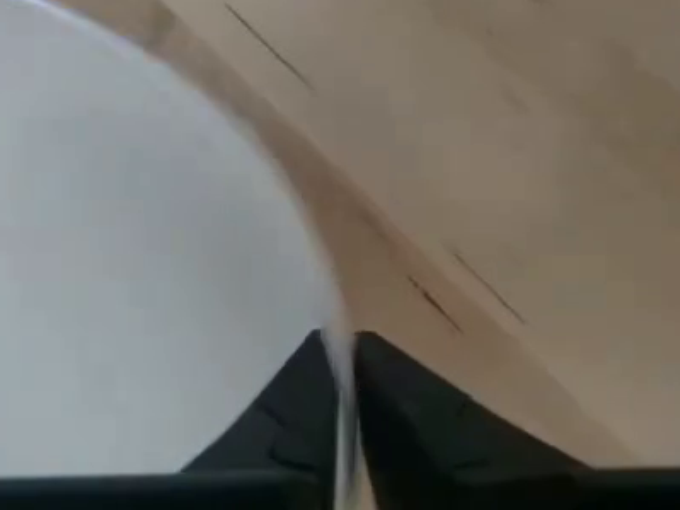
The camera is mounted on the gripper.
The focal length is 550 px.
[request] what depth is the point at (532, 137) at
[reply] Approx. 12.3 cm
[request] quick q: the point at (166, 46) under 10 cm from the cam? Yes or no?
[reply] No
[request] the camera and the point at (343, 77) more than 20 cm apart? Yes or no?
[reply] No
